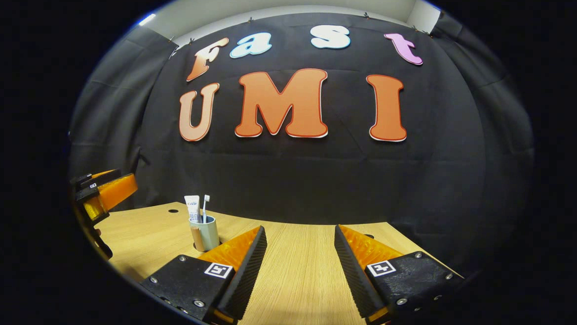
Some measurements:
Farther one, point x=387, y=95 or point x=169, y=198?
point x=169, y=198

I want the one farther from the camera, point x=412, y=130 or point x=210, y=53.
point x=210, y=53

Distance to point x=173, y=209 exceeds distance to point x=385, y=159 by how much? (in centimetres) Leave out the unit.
15.3

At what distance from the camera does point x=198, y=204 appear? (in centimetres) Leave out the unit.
37.2

